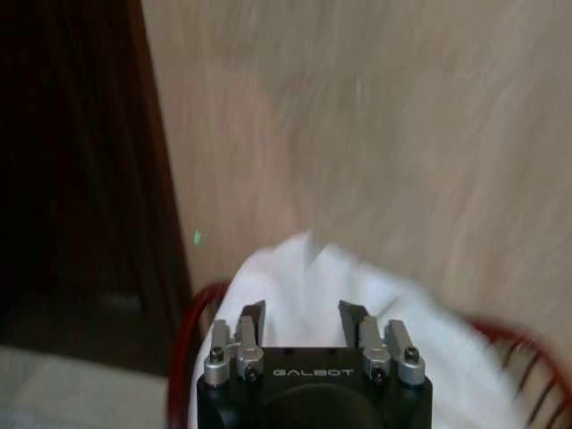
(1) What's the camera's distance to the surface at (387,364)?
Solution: 12.3 centimeters
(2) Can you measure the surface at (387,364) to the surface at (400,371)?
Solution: 0.6 centimeters
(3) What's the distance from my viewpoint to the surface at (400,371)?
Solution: 12.2 centimeters
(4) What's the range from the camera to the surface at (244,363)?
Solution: 12.1 centimeters
